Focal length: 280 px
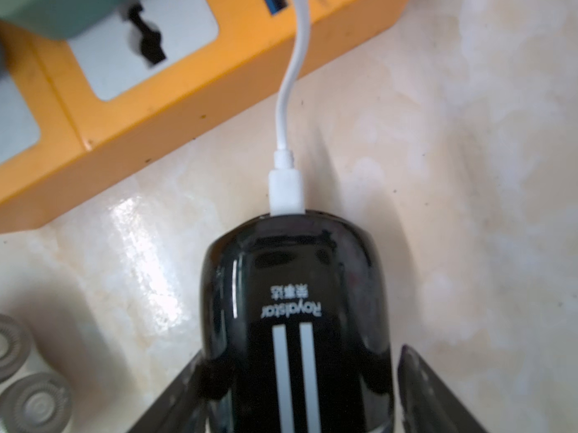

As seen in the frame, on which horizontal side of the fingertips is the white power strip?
Left.
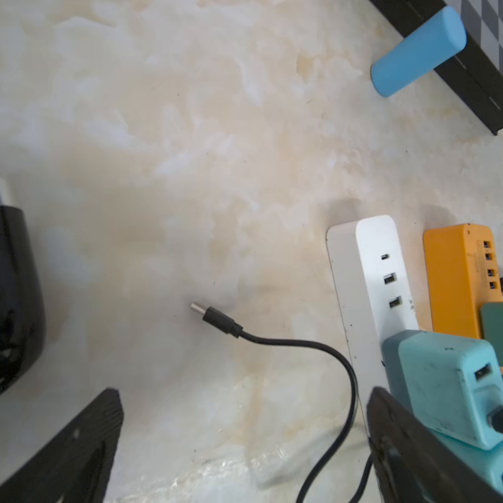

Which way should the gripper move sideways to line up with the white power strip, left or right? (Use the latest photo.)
Right.
